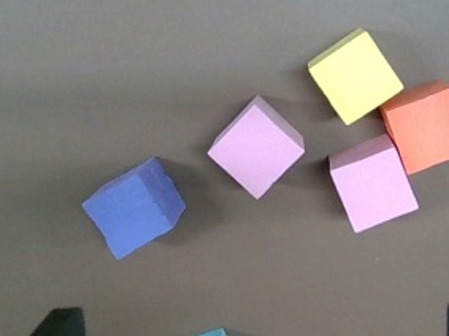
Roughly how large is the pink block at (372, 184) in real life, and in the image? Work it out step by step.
True span ≈ 6.9 cm
Opposite edges: (357, 146), (387, 220)
Apparent span = √((387 − 357)² + (220 − 146)²) = 80 px
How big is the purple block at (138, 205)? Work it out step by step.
True span ≈ 7.5 cm
Opposite edges: (99, 229), (173, 186)
Apparent span = √((173 − 99)² + (229 − 186)²) = 86 px
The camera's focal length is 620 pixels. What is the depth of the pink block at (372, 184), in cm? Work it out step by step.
Distance from the camera = focal length × true span ÷ apparent span = 620 × 6.9 ÷ 80 = 53.5 cm
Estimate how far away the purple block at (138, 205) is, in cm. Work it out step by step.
Distance from the camera = focal length × true span ÷ apparent span = 620 × 7.5 ÷ 86 = 54.1 cm
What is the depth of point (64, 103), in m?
0.58
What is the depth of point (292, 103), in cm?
57.9
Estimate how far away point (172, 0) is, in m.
0.56
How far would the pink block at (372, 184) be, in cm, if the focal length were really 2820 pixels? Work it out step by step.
Distance from the camera = focal length × true span ÷ apparent span = 2820 × 6.9 ÷ 80 = 243.2 cm
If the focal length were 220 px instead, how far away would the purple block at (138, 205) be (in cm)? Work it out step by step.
Distance from the camera = focal length × true span ÷ apparent span = 220 × 7.5 ÷ 86 = 19.2 cm
